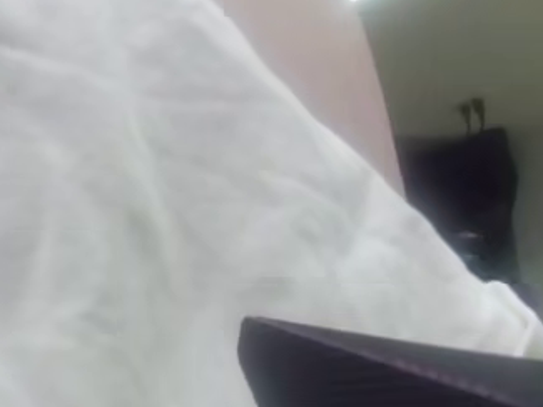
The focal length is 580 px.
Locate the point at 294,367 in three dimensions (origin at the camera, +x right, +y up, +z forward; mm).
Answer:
(5, -27, 94)

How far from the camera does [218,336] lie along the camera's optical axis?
14.9 cm

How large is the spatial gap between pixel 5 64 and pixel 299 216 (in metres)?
0.09

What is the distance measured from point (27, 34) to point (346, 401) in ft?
0.38

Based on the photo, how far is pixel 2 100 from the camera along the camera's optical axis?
5.10 inches

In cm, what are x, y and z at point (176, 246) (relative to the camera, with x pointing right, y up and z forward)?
(-2.4, -1.1, 14.7)

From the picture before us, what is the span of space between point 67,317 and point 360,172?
9.8cm

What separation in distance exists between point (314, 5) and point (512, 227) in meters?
1.43

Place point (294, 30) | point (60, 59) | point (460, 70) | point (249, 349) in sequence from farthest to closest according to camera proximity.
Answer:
point (460, 70) → point (294, 30) → point (60, 59) → point (249, 349)

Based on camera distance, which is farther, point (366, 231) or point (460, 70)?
point (460, 70)

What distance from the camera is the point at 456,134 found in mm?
1382

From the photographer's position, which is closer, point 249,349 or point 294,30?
point 249,349

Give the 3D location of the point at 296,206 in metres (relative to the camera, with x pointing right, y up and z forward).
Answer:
(0.007, -0.001, 0.163)

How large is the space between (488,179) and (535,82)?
407 millimetres

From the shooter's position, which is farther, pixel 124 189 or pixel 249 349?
pixel 124 189

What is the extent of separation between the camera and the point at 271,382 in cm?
10.0

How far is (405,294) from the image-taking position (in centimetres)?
17.6

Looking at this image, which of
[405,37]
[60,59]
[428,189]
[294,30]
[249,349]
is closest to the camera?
[249,349]

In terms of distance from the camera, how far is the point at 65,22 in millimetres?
140

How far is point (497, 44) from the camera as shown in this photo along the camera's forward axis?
2.985ft

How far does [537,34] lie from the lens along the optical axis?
878mm

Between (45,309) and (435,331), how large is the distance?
119 mm

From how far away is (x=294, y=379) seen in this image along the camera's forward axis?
0.308 feet
